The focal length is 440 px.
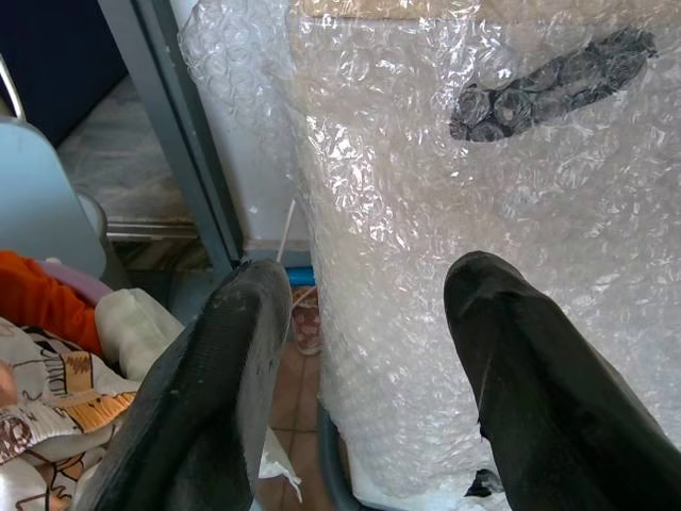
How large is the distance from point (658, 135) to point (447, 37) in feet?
0.239

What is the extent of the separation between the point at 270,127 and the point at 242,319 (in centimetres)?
13.1

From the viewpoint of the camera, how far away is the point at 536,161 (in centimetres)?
14.6

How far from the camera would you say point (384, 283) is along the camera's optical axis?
0.197 meters

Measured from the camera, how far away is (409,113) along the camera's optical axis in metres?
0.148

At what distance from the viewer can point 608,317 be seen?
0.576ft

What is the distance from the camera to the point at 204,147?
808 millimetres

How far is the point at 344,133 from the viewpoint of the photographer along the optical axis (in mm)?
162

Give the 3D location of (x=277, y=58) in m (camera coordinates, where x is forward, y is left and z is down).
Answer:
(0.155, 0.025, -0.071)

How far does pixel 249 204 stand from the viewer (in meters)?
0.922

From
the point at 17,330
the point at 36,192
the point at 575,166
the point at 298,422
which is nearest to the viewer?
the point at 575,166

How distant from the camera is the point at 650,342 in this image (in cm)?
17.8

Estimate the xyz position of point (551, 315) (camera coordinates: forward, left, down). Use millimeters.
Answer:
(72, -34, 10)

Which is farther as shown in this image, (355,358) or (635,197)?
(355,358)

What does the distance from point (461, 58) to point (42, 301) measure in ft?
1.023

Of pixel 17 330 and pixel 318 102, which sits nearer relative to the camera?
pixel 318 102

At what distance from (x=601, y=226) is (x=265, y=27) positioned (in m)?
0.140

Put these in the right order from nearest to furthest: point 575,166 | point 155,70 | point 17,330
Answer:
point 575,166 < point 17,330 < point 155,70

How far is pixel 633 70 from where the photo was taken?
4.94 inches

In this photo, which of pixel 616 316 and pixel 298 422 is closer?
pixel 616 316

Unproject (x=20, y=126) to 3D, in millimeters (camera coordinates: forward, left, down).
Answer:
(390, 300, -117)

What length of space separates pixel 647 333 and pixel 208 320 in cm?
18.3

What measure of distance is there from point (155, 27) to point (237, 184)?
0.325 m
